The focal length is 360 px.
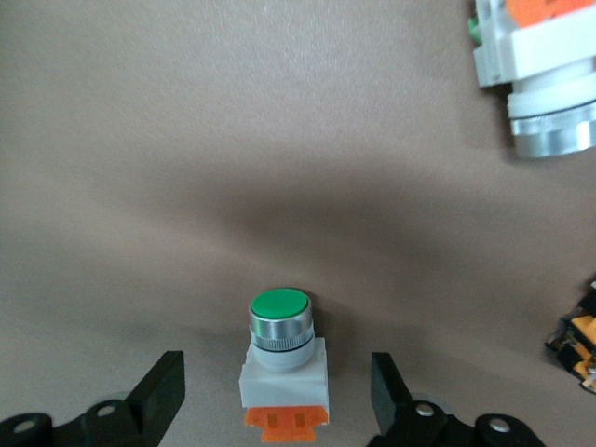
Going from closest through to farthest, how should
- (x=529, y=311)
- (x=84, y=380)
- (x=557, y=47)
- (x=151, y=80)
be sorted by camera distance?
(x=557, y=47) < (x=151, y=80) < (x=529, y=311) < (x=84, y=380)

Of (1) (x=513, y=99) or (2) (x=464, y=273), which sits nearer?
(1) (x=513, y=99)

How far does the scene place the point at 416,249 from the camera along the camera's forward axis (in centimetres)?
15.9

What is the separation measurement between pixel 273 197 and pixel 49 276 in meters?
0.114

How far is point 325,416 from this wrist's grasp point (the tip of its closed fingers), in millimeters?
30

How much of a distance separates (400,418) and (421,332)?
0.237 ft

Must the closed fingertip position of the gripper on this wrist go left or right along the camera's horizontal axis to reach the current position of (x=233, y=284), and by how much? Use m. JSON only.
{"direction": "left", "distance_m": 0.021}

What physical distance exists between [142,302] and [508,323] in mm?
173

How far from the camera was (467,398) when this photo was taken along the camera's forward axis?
180 millimetres

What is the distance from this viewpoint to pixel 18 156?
0.153 meters

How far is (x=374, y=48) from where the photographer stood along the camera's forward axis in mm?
136

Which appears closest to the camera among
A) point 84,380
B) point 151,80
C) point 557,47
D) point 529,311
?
point 557,47

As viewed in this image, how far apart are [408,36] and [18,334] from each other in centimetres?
22.5

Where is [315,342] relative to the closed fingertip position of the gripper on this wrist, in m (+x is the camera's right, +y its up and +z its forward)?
(0.017, 0.009, 0.002)

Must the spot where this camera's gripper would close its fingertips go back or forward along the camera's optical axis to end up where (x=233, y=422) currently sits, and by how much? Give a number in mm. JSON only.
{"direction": "forward", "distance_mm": 27}

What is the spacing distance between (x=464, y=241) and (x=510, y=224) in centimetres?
2.0

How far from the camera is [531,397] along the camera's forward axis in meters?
0.179

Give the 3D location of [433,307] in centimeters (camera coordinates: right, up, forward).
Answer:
(6.1, -3.7, 16.7)

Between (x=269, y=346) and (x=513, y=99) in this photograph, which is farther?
(x=269, y=346)

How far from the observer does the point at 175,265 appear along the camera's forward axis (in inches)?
6.51

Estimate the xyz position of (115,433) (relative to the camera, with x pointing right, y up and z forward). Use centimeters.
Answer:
(-4.9, -5.4, 9.4)

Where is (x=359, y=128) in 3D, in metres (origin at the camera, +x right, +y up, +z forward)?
(0.024, 0.040, 0.145)

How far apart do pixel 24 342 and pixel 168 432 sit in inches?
3.43

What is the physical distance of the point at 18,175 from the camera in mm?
155

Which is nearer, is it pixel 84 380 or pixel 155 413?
pixel 155 413

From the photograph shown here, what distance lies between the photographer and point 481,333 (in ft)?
0.556

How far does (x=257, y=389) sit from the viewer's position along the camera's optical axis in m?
0.151
